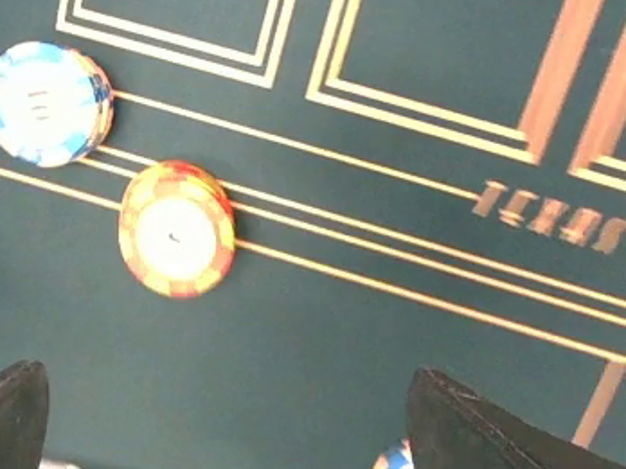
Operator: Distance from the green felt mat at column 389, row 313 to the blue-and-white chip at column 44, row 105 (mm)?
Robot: 140
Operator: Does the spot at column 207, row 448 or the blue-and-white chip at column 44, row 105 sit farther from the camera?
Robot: spot at column 207, row 448
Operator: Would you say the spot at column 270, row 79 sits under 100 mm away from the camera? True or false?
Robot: false
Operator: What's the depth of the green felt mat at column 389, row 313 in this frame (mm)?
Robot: 261
